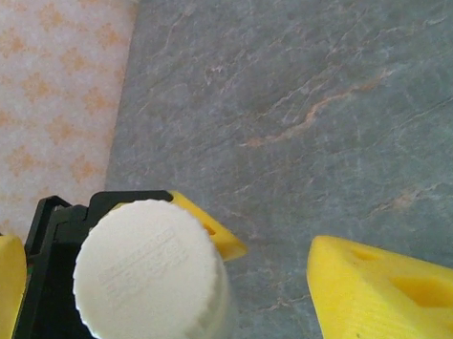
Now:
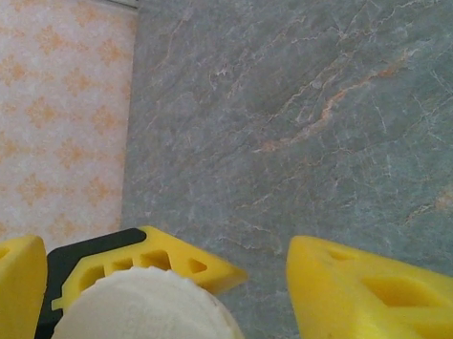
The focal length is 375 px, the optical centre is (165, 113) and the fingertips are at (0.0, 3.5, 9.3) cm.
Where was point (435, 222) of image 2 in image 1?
[390, 219]
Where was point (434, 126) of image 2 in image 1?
[400, 138]
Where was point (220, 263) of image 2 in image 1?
[225, 232]
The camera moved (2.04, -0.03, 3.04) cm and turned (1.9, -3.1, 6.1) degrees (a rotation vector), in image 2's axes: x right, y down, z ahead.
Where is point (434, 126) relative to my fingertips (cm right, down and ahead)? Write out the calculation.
In image 1: (400, 138)
Lens distortion: small
Corrected for the turn = (400, 138) rotated by (-1.9, 3.1, -6.1) degrees = (432, 124)
Shift in x = 432 - 434 = -2 px, too small to triangulate
Depth by eye ≈ 25.1 cm
Right of the camera ≈ 18.2 cm
Down from the camera ≈ 0.9 cm
Offset = (right, down, depth) - fingertips = (18.2, 0.9, 25.1) - (0.0, 3.5, 9.3) = (18.2, -2.6, 15.8) cm
Between the fingers? no
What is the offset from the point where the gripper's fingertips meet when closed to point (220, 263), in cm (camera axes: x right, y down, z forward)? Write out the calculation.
In image 1: (225, 232)
Lens distortion: small
Corrected for the turn = (225, 232) rotated by (-1.9, 3.1, -6.1) degrees = (260, 239)
Shift in x = 260 - 220 = 40 px
Pixels from centre = 260 - 165 = 95 px
Depth = (focal length · move right - pixels from centre · move ahead) / shift = (375 · 2.04 - 95 · 3.04) / 40 = (765 - 288.8) / 40 = 476.2 / 40 = 11.9 cm
Right of the camera = (x - centre x) · depth / focal length = (220 - 165) · 11.9 / 375 = 1.7 cm
Down from the camera = (y - centre y) · depth / focal length = (263 - 113) · 11.9 / 375 = 4.8 cm
Offset = (right, down, depth) - fingertips = (1.7, 4.8, 11.9) - (0.0, 3.5, 9.3) = (1.7, 1.3, 2.6) cm
Between the fingers? no
